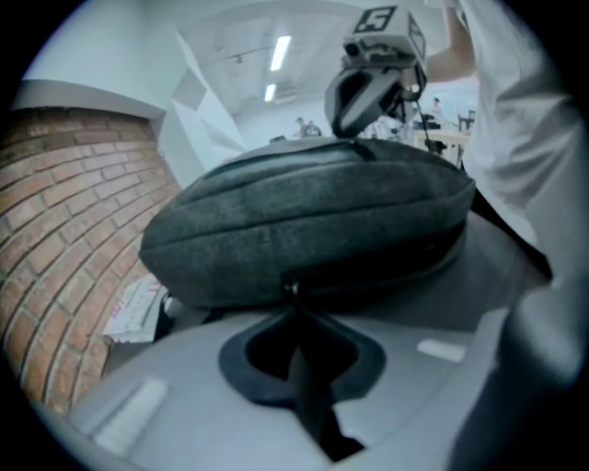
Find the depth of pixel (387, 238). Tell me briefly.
8.4 cm.
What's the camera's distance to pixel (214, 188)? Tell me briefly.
Its depth is about 9.7 cm.
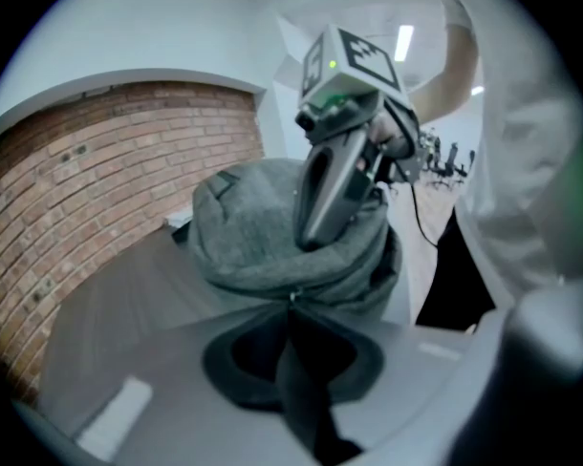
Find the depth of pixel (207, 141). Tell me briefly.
62.1 cm.
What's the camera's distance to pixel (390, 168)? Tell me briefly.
Its depth is about 11.4 cm.
